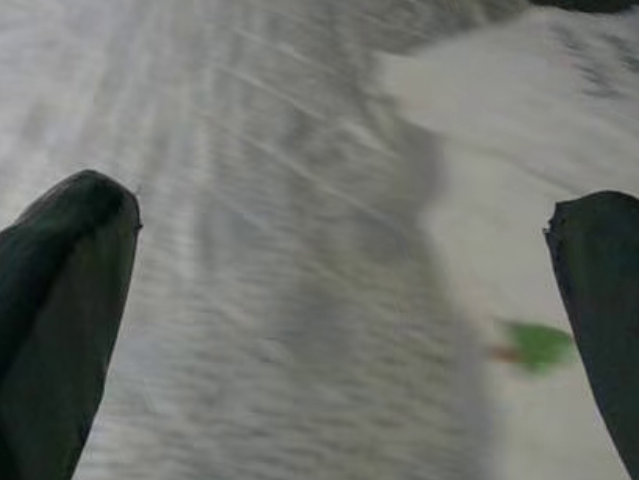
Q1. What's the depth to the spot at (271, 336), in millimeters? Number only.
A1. 544

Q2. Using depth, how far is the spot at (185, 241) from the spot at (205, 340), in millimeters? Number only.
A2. 118

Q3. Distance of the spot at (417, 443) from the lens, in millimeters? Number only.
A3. 488

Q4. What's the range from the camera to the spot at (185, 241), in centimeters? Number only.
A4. 61.3

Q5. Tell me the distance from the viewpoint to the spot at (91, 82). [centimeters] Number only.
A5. 80.1

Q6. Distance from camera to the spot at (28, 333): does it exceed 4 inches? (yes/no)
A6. no

